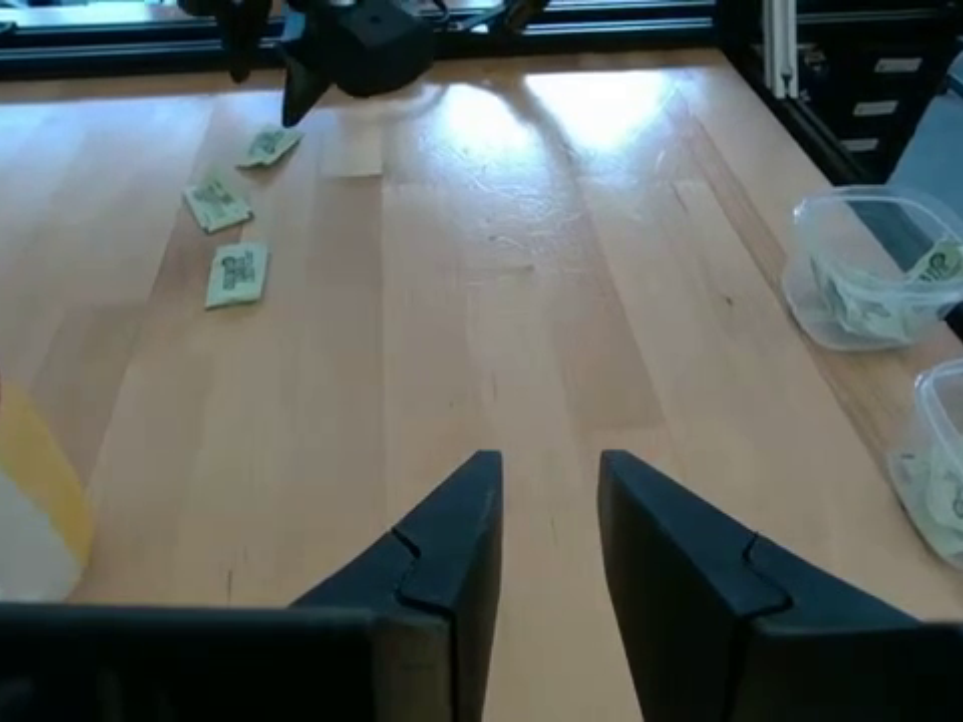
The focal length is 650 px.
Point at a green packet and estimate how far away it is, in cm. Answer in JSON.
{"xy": [239, 263], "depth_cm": 41.1}
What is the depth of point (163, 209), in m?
0.453
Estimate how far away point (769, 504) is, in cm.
29.9
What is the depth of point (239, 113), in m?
0.543
